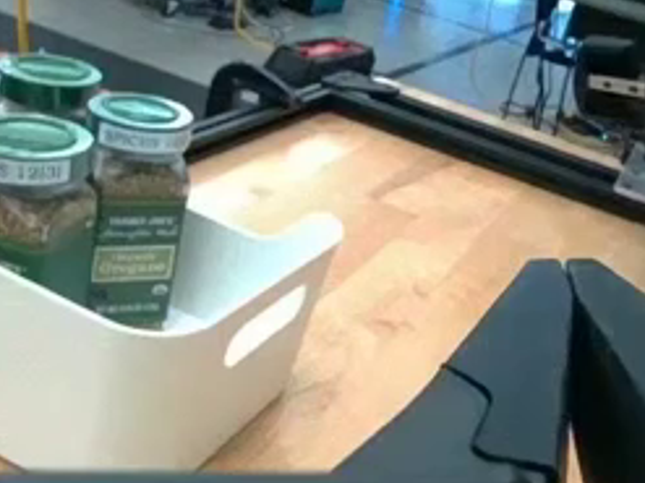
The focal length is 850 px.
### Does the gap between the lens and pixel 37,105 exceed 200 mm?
yes

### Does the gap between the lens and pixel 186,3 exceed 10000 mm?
no

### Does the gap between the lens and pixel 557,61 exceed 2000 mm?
no

